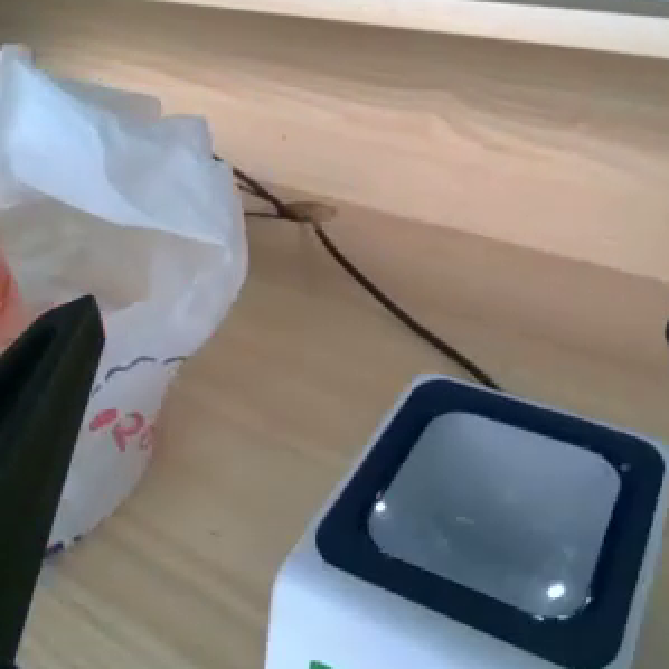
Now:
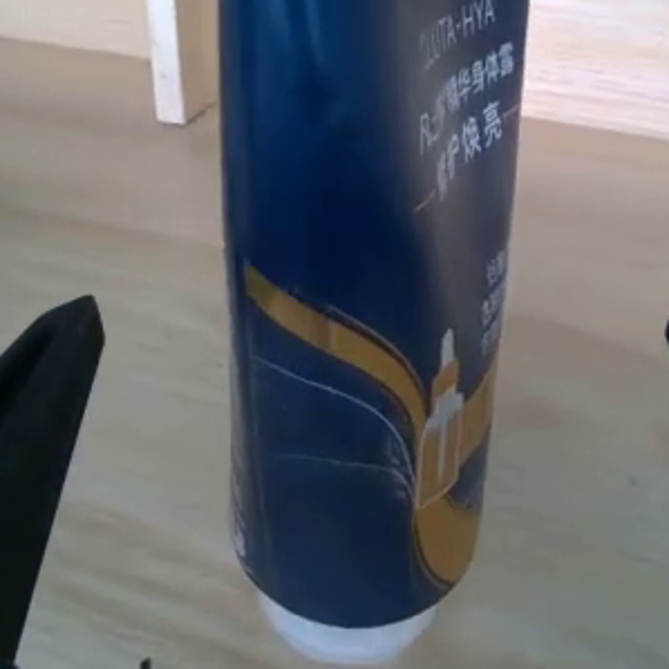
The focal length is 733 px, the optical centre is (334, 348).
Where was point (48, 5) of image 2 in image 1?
[532, 212]
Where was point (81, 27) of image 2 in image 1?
[566, 237]
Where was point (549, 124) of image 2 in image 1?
out of view
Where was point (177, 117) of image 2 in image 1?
out of view
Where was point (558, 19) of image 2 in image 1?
out of view
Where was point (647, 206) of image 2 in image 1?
out of view
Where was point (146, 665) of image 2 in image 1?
out of view
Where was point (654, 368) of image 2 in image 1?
out of view
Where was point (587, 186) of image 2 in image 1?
out of view
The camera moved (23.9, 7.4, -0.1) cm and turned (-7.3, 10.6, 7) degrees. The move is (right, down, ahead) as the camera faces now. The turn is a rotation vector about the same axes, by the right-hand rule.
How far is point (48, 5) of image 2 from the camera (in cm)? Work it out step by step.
In image 1: (532, 212)
Lens distortion: small
Corrected for the turn = (532, 212) rotated by (7.3, -10.6, -7) degrees = (373, 103)
Parallax in x = 373 - 48 = 325 px
Pixels from centre = 373 - 334 = 39 px
Depth = (focal length · move right - pixels from centre · move ahead) / parallax = (733 · 23.9 - 39 · (-0.1)) / 325 = (17518.7 - (-3.9)) / 325 = 17522.6 / 325 = 53.9 cm
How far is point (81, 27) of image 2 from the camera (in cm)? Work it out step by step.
In image 1: (566, 237)
Lens distortion: small
Corrected for the turn = (566, 237) rotated by (7.3, -10.6, -7) degrees = (408, 126)
Parallax in x = 408 - 81 = 327 px
Pixels from centre = 408 - 334 = 74 px
Depth = (focal length · move right - pixels from centre · move ahead) / parallax = (733 · 23.9 - 74 · (-0.1)) / 327 = (17518.7 - (-7.4)) / 327 = 17526.1 / 327 = 53.6 cm
